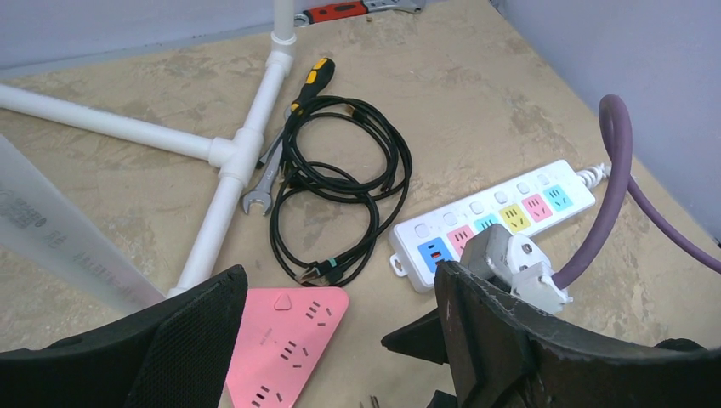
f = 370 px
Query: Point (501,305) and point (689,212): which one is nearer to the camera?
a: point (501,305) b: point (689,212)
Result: a
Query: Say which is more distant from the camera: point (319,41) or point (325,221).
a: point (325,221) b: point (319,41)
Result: b
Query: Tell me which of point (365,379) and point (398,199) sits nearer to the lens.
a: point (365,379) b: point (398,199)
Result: a
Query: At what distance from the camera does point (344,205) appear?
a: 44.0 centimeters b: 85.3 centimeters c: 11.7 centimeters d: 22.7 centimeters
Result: a
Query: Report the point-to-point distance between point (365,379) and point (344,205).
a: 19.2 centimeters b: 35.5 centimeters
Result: a
